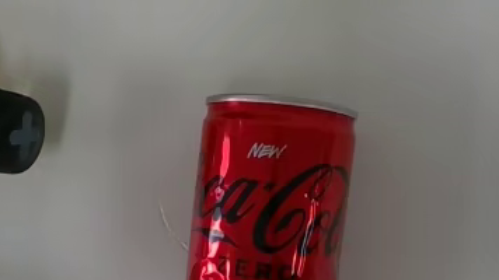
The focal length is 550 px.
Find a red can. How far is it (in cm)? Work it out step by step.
Pixel: (265, 263)
Edges: (189, 256), (337, 272)
Apparent span = √((337 − 189)² + (272 − 256)²) = 149 px
Physical span ≈ 4.8 cm
Distance = focal length × physical span / apparent span = 550 × 4.8 / 149 = 17.7 cm
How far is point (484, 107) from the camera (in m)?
0.203
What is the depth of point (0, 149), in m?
0.194
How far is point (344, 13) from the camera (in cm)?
21.3
